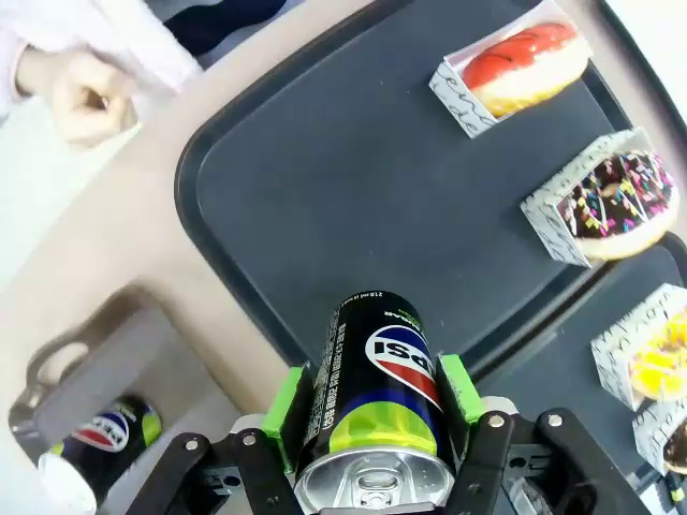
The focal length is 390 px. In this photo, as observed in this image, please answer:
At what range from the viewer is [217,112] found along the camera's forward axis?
0.26m

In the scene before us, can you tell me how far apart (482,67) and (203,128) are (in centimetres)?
19.5

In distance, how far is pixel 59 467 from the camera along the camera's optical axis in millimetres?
178

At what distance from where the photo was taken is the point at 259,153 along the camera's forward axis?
0.871ft

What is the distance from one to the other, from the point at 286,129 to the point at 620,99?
0.949 feet

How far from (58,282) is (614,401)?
1.742 feet

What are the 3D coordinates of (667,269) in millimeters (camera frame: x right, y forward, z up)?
(299, 282, 7)

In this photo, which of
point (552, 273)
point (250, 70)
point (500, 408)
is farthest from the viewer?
point (552, 273)

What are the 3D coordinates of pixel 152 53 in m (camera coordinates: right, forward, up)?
(-0.160, 0.247, 0.181)

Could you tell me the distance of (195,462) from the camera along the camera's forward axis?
0.285ft

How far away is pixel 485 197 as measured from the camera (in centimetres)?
27.2

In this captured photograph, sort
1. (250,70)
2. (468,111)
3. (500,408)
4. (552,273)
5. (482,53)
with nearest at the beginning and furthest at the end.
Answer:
(500,408), (482,53), (468,111), (250,70), (552,273)

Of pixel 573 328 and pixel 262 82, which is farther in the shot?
pixel 573 328

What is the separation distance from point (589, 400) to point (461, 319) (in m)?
0.16

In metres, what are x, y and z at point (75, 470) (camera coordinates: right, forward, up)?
(-0.174, 0.179, -0.122)

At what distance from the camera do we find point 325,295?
282mm

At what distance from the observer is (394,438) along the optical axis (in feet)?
0.31

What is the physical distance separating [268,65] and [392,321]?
0.22m

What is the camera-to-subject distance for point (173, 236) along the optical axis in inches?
10.85

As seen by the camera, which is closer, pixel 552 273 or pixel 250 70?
pixel 250 70

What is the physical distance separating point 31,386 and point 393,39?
1.478 feet

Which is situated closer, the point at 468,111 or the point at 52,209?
the point at 468,111

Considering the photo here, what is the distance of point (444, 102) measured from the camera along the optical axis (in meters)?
0.25
